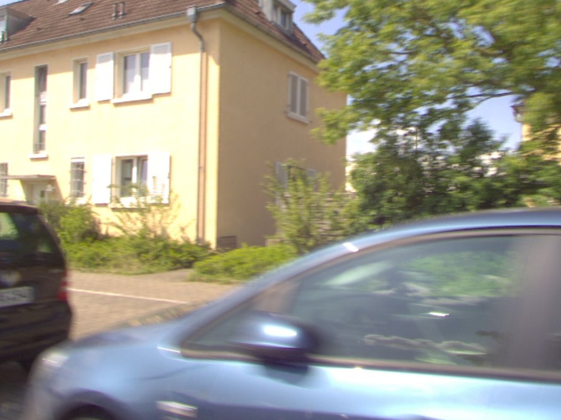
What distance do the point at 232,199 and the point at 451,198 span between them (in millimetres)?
6183

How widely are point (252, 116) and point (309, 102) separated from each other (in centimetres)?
383

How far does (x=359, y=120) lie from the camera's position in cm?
1052

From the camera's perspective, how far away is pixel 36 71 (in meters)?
17.3

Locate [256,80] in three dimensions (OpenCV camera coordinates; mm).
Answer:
(-694, -3566, 15475)

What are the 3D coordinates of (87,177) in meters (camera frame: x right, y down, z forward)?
(-5.69, -0.93, 16.08)

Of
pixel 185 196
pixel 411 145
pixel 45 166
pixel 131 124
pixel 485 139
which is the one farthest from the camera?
pixel 45 166

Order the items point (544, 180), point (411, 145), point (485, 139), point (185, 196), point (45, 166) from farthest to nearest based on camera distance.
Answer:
point (45, 166) > point (185, 196) > point (411, 145) > point (485, 139) > point (544, 180)

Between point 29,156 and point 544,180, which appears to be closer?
point 544,180

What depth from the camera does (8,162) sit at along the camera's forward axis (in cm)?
1810

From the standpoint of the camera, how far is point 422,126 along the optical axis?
39.9ft

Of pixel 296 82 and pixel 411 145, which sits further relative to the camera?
pixel 296 82

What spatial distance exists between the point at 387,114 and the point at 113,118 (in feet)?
26.2

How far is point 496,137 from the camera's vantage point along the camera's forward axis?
437 inches

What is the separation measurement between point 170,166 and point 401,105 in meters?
6.26

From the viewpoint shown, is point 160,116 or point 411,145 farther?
point 160,116

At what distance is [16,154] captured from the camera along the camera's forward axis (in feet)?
57.8

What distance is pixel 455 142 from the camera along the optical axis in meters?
10.7

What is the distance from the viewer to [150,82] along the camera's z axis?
49.9ft

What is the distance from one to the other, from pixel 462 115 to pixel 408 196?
262 centimetres

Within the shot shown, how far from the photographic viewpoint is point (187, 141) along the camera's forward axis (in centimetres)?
1433

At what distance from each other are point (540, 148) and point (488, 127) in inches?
39.6

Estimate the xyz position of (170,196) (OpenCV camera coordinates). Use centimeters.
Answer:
(-286, -34, 1424)
